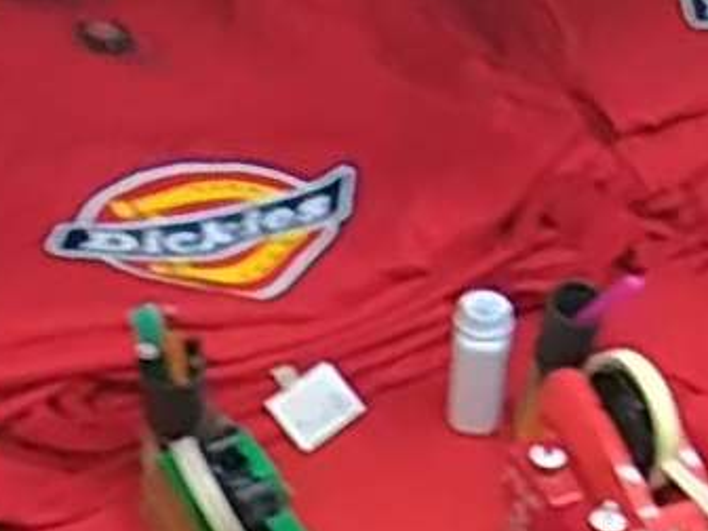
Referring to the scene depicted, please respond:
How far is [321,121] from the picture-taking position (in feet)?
3.561

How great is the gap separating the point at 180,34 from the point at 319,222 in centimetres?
20.3

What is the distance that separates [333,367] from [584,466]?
0.669 feet

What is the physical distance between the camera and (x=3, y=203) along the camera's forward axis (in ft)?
3.315

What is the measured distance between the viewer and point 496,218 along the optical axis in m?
1.011

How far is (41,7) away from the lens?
1138 mm

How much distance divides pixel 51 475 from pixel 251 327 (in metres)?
0.161

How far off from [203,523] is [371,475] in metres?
0.167

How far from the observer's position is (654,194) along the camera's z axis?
3.571 ft

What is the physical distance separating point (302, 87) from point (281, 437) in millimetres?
286

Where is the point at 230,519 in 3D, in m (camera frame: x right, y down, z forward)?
(-0.071, 0.146, 0.824)

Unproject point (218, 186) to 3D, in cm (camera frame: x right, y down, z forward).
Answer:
(-9.8, -5.7, 105.9)

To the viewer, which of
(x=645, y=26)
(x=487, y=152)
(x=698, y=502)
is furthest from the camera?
(x=645, y=26)

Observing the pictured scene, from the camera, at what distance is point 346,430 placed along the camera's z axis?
3.191 feet

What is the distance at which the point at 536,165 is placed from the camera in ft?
3.338

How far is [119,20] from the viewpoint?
113.2 centimetres

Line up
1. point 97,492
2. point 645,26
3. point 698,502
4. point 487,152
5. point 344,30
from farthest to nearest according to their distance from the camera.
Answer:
1. point 645,26
2. point 344,30
3. point 487,152
4. point 97,492
5. point 698,502

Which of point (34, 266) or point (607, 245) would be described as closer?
point (34, 266)

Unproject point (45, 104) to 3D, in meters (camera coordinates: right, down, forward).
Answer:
(-0.226, -0.117, 1.089)

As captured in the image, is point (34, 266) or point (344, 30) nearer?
point (34, 266)

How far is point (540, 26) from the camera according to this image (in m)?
1.122

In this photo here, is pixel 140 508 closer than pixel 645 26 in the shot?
Yes

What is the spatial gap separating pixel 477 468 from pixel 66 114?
0.403 metres
